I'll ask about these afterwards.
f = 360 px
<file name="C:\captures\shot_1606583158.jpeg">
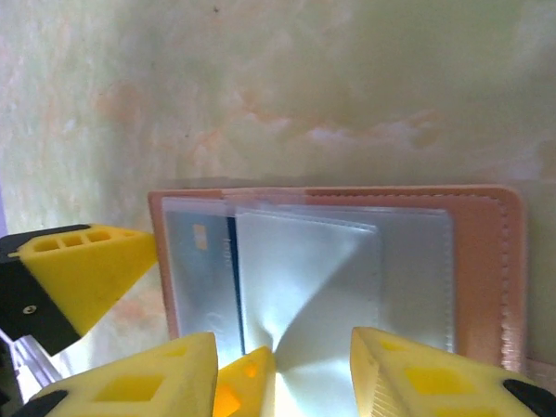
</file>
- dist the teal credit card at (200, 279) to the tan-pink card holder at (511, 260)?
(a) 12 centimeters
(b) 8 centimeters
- (a) 12 centimeters
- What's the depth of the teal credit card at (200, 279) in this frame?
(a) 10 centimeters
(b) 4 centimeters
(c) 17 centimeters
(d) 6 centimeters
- (c) 17 centimeters
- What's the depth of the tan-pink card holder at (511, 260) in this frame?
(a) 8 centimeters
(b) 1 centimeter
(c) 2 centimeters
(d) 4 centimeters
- (a) 8 centimeters
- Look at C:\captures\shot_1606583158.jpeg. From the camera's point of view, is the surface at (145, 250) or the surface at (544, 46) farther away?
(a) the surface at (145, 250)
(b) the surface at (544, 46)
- (a) the surface at (145, 250)
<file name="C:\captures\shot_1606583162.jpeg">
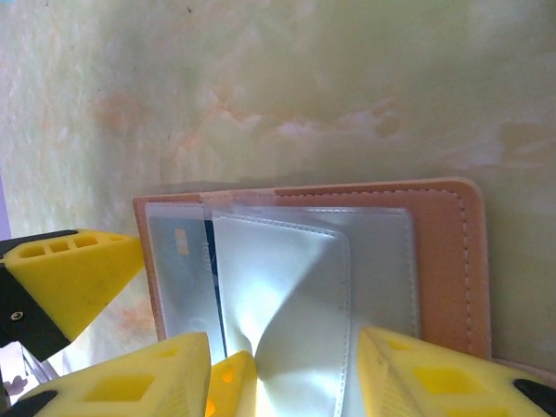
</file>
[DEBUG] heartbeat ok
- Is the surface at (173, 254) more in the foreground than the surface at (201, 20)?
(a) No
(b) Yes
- (a) No
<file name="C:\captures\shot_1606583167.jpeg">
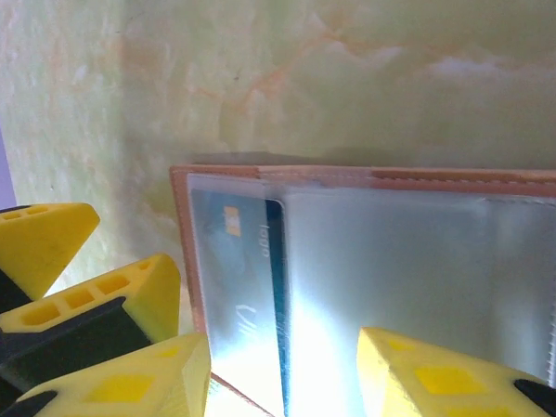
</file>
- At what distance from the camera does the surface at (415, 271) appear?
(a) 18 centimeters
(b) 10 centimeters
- (b) 10 centimeters
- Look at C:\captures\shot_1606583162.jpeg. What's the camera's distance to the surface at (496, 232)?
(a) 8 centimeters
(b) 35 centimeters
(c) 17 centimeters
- (a) 8 centimeters
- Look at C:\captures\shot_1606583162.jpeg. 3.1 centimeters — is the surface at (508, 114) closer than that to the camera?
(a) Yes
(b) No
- (b) No
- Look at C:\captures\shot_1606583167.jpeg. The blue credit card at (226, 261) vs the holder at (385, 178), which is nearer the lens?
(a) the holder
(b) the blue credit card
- (a) the holder
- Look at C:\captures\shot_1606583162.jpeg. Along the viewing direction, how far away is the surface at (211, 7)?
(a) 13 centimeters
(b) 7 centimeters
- (a) 13 centimeters
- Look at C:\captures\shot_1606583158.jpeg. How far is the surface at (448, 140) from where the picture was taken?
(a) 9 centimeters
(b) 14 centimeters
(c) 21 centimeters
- (a) 9 centimeters
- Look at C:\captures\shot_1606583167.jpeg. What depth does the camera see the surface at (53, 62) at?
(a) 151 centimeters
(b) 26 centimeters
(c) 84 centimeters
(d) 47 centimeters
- (b) 26 centimeters
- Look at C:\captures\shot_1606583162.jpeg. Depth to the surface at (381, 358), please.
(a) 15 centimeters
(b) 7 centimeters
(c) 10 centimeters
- (b) 7 centimeters
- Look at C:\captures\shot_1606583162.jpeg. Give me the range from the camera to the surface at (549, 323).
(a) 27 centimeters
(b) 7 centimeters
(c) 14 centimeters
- (b) 7 centimeters
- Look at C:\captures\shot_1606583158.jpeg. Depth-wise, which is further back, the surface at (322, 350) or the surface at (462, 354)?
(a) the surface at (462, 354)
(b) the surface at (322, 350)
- (b) the surface at (322, 350)
